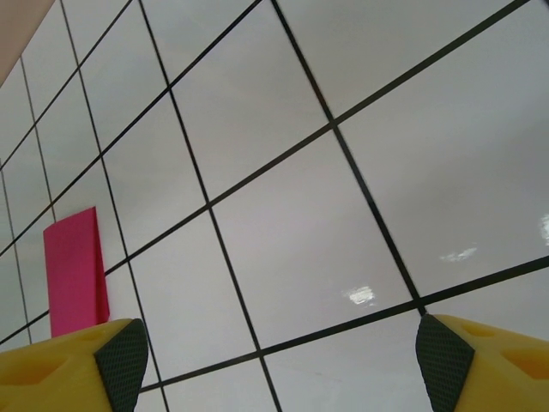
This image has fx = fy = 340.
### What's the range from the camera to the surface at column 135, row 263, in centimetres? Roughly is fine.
The surface at column 135, row 263 sits about 27 cm away.

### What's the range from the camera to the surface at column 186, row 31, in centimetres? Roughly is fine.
The surface at column 186, row 31 sits about 25 cm away.

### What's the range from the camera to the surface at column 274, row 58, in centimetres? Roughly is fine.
The surface at column 274, row 58 sits about 21 cm away.

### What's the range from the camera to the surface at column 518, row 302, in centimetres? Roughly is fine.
The surface at column 518, row 302 sits about 14 cm away.

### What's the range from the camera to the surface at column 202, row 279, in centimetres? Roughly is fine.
The surface at column 202, row 279 sits about 23 cm away.

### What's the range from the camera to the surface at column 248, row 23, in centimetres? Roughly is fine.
The surface at column 248, row 23 sits about 22 cm away.

